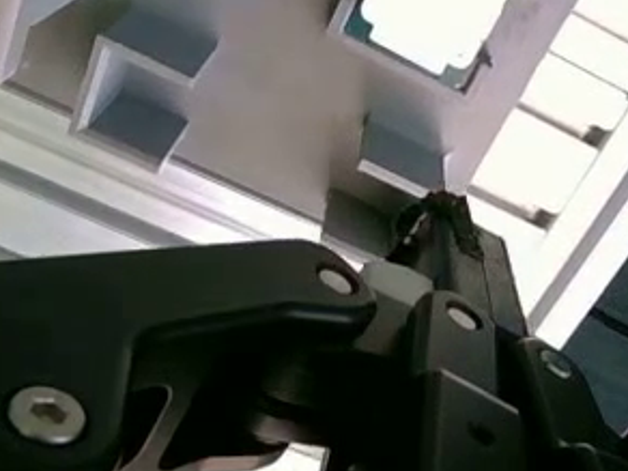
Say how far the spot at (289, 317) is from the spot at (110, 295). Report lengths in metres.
0.022 metres
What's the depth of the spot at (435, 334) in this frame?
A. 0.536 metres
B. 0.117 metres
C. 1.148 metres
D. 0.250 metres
B
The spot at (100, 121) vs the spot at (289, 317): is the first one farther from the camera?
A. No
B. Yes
B
